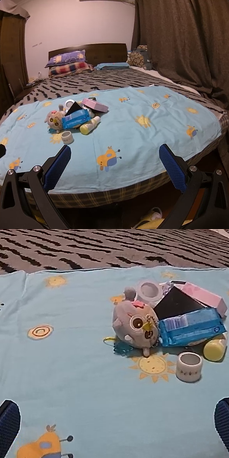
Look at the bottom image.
Measured across, the small white tape roll at (189, 367) comes to 34mm.
Measured from the camera, the closer of the larger roll at (150, 289) and the blue wipes packet at (192, 326) is the blue wipes packet.
